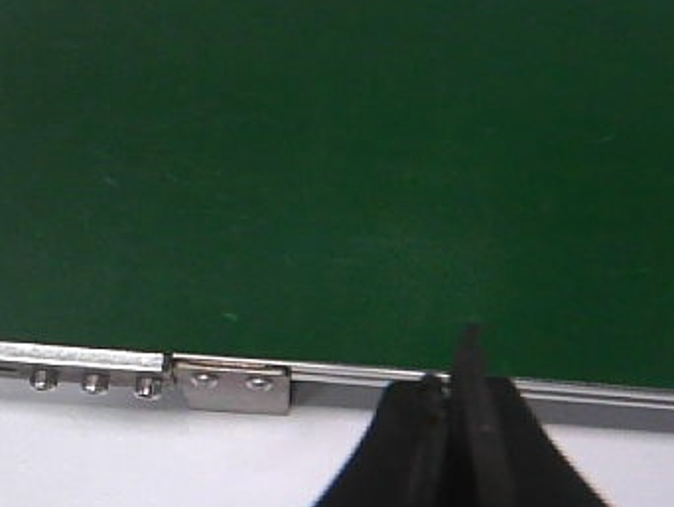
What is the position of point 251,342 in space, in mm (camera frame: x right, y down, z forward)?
(-24, 26, 284)

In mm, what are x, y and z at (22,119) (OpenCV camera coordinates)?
(-94, -41, 305)

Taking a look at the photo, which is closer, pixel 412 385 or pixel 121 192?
pixel 412 385

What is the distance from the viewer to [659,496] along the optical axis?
0.341 m

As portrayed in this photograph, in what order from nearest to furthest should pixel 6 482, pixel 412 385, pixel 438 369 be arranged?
1. pixel 412 385
2. pixel 438 369
3. pixel 6 482

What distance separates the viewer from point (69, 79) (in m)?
0.310

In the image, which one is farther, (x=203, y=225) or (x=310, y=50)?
(x=310, y=50)

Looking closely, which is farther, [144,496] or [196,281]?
[144,496]

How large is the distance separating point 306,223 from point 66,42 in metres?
0.096

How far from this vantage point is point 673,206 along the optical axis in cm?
30.3

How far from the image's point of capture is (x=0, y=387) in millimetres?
345

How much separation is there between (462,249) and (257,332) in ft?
0.219

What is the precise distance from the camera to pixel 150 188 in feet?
0.981

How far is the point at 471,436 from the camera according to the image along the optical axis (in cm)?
10.1

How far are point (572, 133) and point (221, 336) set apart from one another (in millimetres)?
129

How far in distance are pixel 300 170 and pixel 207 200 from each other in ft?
0.097

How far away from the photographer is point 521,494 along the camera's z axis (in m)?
0.084

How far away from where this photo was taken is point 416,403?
109 mm

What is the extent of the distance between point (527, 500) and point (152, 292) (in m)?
0.217

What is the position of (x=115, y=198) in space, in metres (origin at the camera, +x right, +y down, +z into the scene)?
(-0.065, -0.017, 0.298)

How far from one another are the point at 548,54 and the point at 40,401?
0.684 ft

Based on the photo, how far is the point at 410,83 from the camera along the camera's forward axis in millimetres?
314

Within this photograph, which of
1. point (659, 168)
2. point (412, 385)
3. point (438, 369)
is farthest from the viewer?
point (659, 168)
